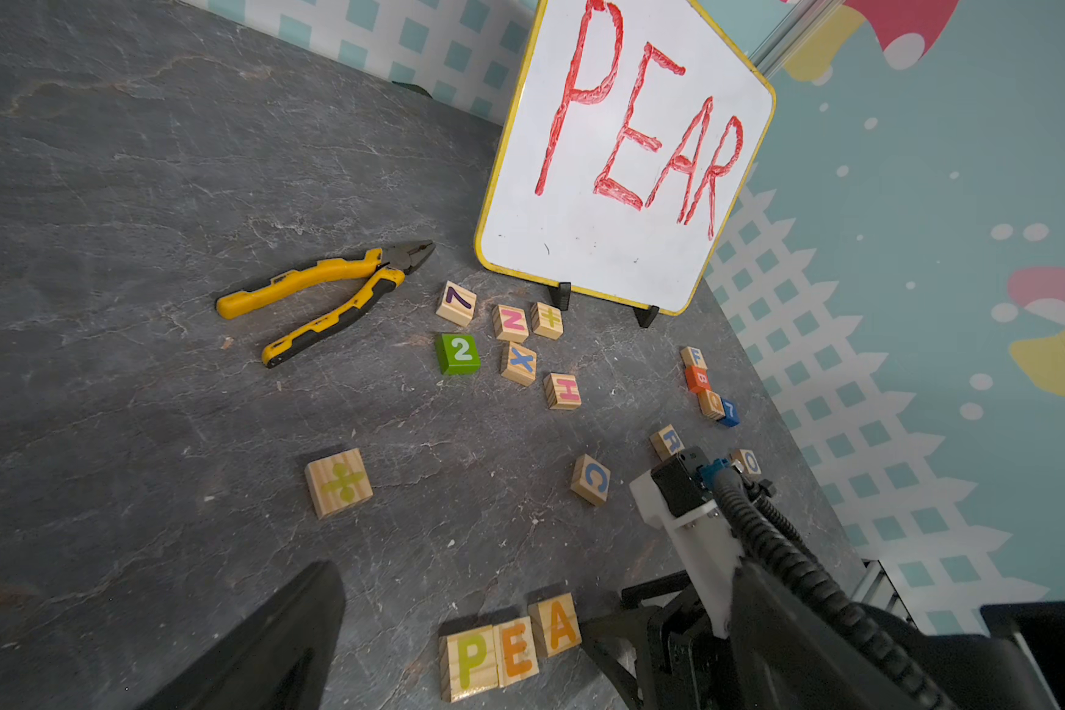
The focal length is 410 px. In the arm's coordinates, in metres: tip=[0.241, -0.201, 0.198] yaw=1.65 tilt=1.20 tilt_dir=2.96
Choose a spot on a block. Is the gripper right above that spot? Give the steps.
Block: pixel (338, 486)
Spot straight below the gripper: (342, 646)
Gap right in the picture: about -0.025 m
Gap up in the picture: about 0.072 m
Picture right, in the arm's axes = (cos(yaw), sin(yaw)) = (cos(1.65), sin(1.65)) = (-0.079, 0.997)
Picture up, in the arm's axes = (-sin(yaw), cos(yaw)) = (-0.997, -0.079)
Move = gap right * picture right + gap up * picture up = -0.025 * (-0.079, 0.997) + 0.072 * (-0.997, -0.079) = (-0.070, -0.031) m
Target = tip + move = (0.241, -0.201) + (-0.070, -0.031) = (0.171, -0.232) m
Length of the move = sqrt((-0.070)^2 + (-0.031)^2) = 0.077 m
Lined up (within 0.02 m)? 0.077 >= 0.02, so no
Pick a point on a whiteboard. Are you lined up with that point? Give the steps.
Whiteboard: pixel (574, 222)
Spot straight below the gripper: (342, 646)
Gap right in the picture: about 0.118 m
Gap up in the picture: about 0.340 m
Picture right, in the arm's axes = (cos(yaw), sin(yaw)) = (cos(1.65), sin(1.65)) = (-0.079, 0.997)
Picture up, in the arm's axes = (-sin(yaw), cos(yaw)) = (-0.997, -0.079)
Move = gap right * picture right + gap up * picture up = 0.118 * (-0.079, 0.997) + 0.340 * (-0.997, -0.079) = (-0.348, 0.091) m
Target = tip + move = (0.241, -0.201) + (-0.348, 0.091) = (-0.107, -0.110) m
Length of the move = sqrt((-0.348)^2 + 0.091^2) = 0.360 m
Lined up (within 0.02 m)? 0.360 >= 0.02, so no
